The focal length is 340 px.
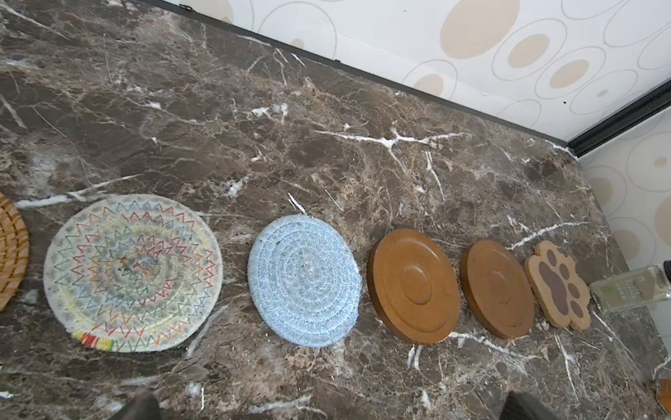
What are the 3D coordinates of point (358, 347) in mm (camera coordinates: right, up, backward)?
(19, -111, -295)

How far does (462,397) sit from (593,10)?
0.51 meters

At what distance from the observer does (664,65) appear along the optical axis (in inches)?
23.41

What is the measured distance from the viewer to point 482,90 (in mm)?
591

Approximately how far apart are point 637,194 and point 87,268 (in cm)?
87.0

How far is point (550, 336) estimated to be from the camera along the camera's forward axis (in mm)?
427

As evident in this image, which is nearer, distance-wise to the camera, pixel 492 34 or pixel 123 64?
pixel 123 64

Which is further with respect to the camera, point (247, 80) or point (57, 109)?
point (247, 80)

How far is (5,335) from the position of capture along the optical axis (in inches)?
7.61

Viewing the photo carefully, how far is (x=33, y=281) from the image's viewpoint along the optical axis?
0.21 metres

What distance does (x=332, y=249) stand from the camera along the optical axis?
317 millimetres

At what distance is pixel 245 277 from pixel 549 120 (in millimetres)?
679

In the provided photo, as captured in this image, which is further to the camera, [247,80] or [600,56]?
[600,56]

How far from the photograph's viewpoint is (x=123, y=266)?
0.751 feet

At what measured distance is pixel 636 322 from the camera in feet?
1.78

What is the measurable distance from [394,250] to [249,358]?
0.17 m

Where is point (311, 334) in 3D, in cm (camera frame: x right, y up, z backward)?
(-1.9, -9.3, -27.3)
